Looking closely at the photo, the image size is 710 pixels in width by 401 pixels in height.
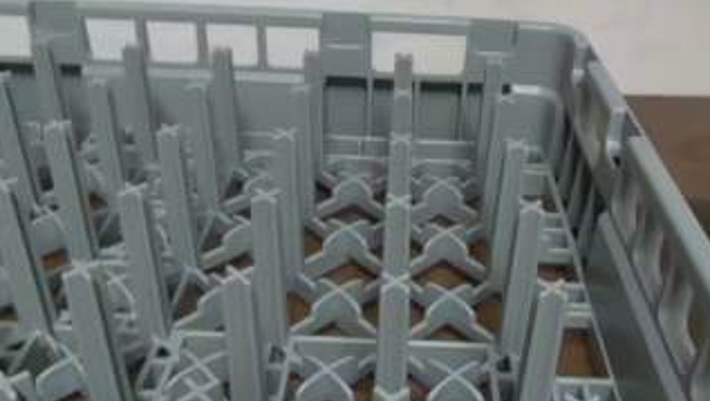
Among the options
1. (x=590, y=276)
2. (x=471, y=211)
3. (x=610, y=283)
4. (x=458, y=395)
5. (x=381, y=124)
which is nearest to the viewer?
(x=458, y=395)

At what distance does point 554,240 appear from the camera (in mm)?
402

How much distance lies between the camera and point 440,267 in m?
0.388

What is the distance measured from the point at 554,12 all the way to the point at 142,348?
1.380ft

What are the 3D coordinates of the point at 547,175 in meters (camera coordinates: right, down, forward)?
(0.121, -0.015, 0.451)

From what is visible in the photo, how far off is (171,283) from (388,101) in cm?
19.6

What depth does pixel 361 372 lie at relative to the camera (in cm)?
31.6

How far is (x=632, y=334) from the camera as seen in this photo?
28.9cm

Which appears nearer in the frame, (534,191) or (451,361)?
(451,361)

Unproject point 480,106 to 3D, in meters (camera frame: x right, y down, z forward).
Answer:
(0.083, -0.062, 0.478)

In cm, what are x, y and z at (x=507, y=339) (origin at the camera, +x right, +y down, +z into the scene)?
(6.7, 6.1, 31.5)

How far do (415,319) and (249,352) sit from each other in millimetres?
118

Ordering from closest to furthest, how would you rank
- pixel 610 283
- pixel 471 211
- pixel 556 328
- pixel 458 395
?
pixel 556 328 < pixel 458 395 < pixel 610 283 < pixel 471 211

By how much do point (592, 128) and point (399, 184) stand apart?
12.4cm

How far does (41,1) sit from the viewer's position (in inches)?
19.05

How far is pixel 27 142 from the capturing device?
17.99 inches

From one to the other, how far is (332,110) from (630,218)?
23.6 centimetres

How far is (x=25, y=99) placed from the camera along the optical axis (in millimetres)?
515

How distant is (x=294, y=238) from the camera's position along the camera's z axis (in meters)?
0.367

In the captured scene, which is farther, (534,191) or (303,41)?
(303,41)

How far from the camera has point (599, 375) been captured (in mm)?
315

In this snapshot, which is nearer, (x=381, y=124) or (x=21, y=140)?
(x=21, y=140)

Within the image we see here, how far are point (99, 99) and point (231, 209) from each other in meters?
0.100
